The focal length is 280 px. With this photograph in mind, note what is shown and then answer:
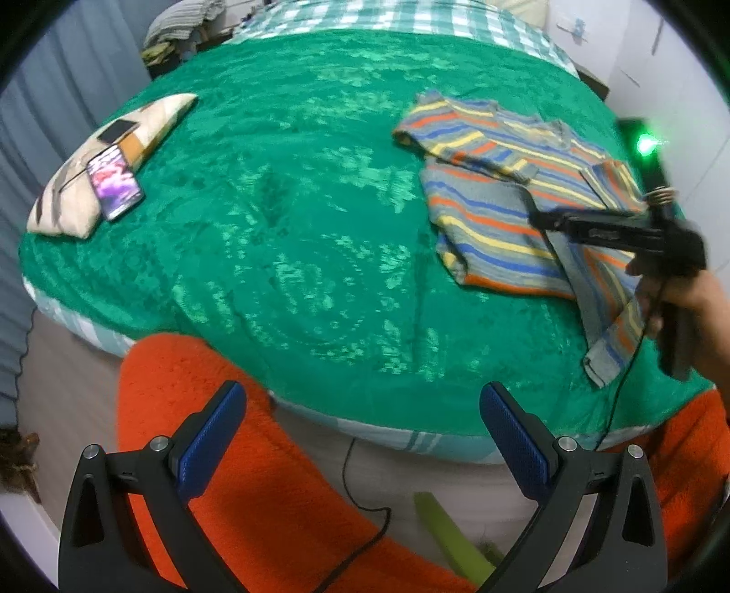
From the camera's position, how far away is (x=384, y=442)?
268 millimetres

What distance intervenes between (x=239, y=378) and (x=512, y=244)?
0.920 ft

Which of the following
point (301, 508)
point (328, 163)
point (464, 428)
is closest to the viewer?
point (301, 508)

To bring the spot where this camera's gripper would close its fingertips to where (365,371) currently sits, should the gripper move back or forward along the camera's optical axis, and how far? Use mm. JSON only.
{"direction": "forward", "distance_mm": 99}

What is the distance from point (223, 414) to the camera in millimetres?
88

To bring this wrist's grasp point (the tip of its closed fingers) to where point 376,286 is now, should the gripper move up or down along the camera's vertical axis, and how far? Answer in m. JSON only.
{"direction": "up", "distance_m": 0.047}

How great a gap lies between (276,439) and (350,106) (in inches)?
17.65

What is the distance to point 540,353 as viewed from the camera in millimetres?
210

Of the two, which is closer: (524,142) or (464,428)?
(464,428)

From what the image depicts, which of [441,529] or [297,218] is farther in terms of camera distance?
[441,529]

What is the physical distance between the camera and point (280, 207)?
10.91 inches

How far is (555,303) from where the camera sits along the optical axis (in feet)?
0.73

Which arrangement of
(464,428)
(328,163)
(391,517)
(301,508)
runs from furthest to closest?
1. (391,517)
2. (328,163)
3. (464,428)
4. (301,508)

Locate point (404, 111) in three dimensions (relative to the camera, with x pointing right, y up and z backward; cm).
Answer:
(6.9, 29.1, -35.6)

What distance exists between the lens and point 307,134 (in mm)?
333

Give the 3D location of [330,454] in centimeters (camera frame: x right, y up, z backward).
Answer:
(-6.7, -35.1, -57.6)

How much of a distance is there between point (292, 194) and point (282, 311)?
0.13 meters

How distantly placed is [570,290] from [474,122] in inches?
11.79

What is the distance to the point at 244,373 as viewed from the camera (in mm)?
239

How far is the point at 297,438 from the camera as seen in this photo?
592 millimetres

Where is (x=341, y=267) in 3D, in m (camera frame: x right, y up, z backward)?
(-0.016, 0.030, -0.246)

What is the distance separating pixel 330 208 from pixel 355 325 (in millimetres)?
124

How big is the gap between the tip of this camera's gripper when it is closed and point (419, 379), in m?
0.11

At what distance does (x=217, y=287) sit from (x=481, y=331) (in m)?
0.24

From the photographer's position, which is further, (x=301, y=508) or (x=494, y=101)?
(x=494, y=101)

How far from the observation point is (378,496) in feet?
1.74

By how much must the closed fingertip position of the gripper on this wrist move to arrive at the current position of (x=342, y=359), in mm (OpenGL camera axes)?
(-14, -13, -101)
